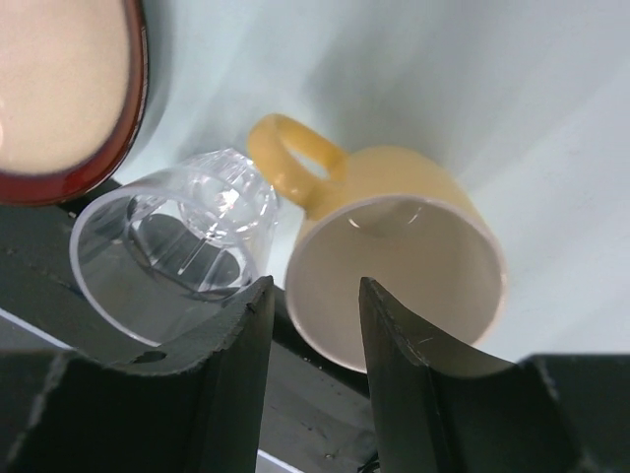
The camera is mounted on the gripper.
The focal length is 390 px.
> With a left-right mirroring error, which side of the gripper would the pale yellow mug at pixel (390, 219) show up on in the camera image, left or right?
left
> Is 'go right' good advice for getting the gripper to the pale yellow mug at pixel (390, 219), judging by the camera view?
yes
